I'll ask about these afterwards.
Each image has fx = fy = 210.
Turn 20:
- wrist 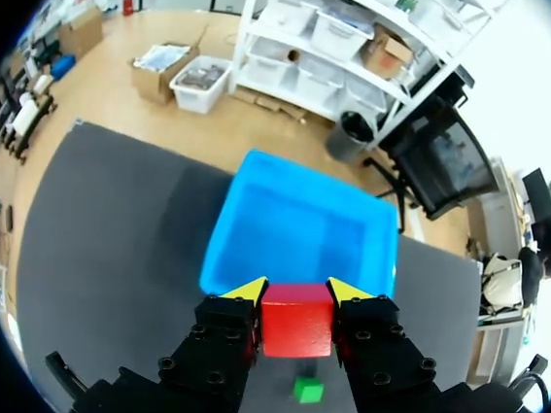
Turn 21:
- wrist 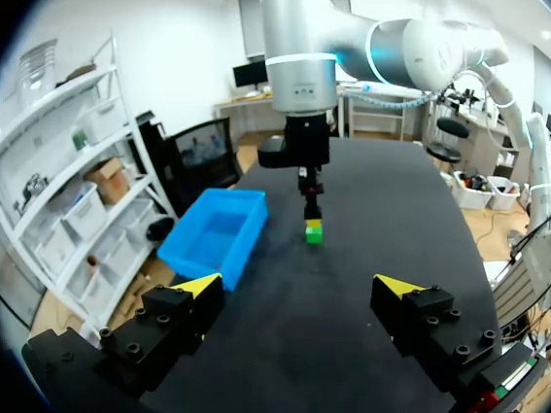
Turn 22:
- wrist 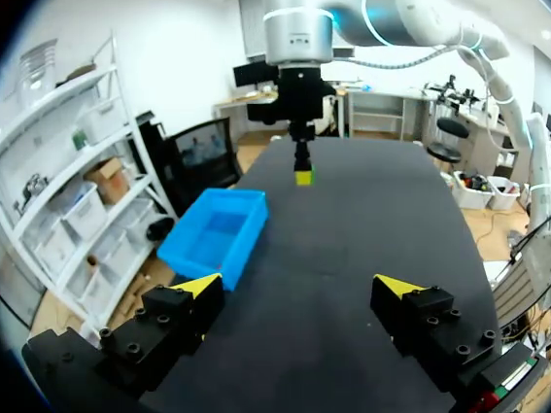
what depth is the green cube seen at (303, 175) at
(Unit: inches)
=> 11.6
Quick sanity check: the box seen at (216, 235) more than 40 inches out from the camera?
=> no
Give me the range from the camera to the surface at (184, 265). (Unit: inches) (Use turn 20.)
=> 9.4
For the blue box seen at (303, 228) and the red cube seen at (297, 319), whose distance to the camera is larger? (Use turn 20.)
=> blue box
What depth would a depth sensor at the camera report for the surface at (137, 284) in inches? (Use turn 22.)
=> 46.8
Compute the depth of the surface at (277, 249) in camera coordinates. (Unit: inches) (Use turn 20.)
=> 11.0
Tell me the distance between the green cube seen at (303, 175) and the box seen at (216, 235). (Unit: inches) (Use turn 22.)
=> 11.2
